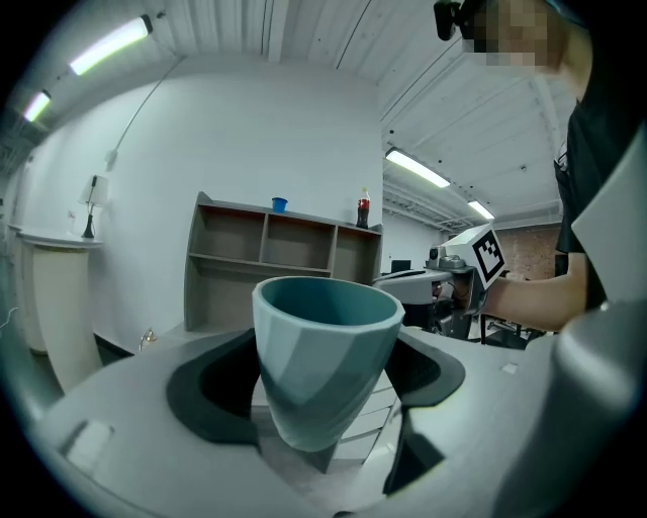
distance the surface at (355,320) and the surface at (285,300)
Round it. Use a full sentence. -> The 3D distance between the surface at (355,320) and the surface at (285,300) comes to 6 cm.
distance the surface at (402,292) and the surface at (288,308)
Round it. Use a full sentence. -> The 3D distance between the surface at (402,292) and the surface at (288,308) comes to 14 cm.
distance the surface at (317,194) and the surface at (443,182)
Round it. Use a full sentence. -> The 3D distance between the surface at (317,194) and the surface at (443,182) comes to 224 cm.
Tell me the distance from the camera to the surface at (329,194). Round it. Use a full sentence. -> In this image, the depth of the surface at (329,194) is roughly 82 cm.
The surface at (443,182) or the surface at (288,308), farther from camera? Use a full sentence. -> From the camera's viewpoint, the farther of the surface at (443,182) and the surface at (288,308) is the surface at (443,182).
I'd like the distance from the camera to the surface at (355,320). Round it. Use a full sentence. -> The camera sees the surface at (355,320) at a depth of 12 cm.
